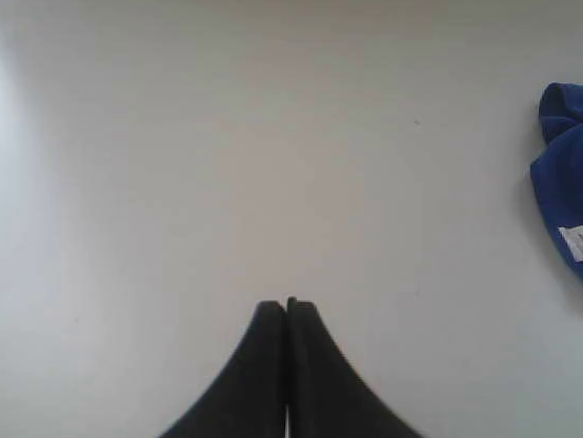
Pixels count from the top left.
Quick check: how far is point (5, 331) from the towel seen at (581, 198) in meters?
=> ~0.329 m.
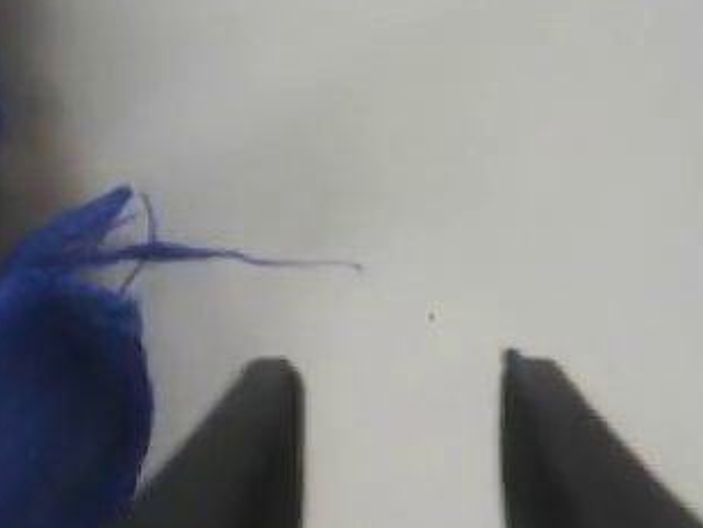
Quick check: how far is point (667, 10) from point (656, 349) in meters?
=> ~0.058 m.
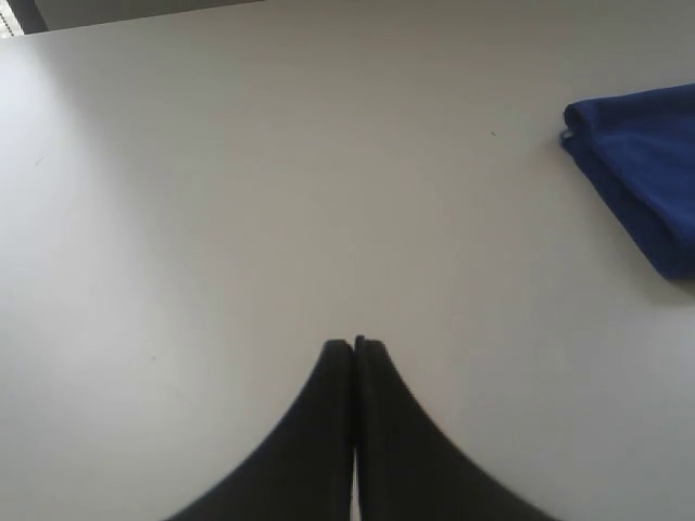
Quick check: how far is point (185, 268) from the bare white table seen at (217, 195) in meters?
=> ~0.069 m.
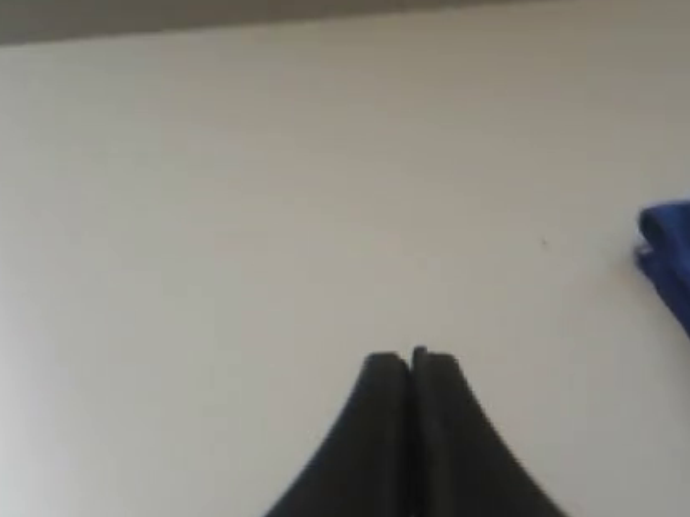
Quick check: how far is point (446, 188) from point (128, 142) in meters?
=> ~0.210 m.
